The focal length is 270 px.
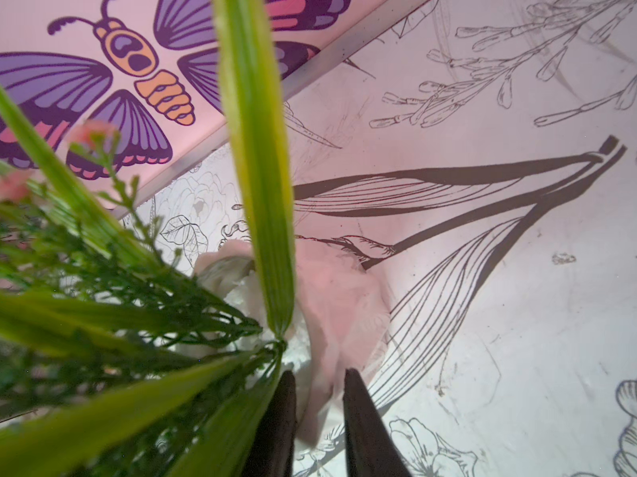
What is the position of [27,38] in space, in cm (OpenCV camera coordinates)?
(-17.6, -11.3, 15.9)

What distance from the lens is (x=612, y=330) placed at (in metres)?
0.12

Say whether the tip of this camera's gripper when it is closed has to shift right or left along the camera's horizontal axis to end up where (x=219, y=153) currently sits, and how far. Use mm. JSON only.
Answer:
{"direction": "left", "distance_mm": 87}

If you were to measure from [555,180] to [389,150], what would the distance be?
0.08 m

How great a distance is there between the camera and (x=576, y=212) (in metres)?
0.13

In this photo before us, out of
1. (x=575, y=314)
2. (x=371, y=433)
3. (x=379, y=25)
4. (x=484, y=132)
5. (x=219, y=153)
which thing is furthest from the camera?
(x=219, y=153)

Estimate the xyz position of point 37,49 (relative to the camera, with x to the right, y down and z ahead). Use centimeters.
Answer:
(-17.5, -11.0, 16.4)

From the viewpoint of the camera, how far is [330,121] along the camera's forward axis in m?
0.19

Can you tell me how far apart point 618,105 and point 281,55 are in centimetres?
20.5

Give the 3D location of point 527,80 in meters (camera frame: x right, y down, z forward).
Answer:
(0.109, -0.078, 0.140)

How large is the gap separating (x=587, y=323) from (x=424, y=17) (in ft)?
0.59

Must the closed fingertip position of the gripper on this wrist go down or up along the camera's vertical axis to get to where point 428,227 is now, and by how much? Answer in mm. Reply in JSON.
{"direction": "up", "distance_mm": 55}

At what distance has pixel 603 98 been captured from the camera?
12.6 centimetres

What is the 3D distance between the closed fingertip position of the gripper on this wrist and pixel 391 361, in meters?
0.08

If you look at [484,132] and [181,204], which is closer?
[484,132]

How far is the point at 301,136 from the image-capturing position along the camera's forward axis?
0.648 feet

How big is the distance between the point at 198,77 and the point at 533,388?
28.1 cm

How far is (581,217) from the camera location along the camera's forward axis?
0.13 meters

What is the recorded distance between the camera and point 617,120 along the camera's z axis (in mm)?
123

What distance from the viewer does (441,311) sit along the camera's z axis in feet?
0.49

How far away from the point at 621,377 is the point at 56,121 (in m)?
0.38

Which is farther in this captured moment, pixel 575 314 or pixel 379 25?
pixel 379 25

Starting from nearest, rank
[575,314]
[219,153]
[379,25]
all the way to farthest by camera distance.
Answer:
[575,314]
[379,25]
[219,153]

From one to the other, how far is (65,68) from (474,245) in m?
0.28

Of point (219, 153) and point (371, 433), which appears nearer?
point (371, 433)

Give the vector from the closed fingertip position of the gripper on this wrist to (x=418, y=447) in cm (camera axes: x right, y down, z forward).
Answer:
(5.4, 5.7, 5.2)

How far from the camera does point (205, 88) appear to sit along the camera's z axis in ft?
0.72
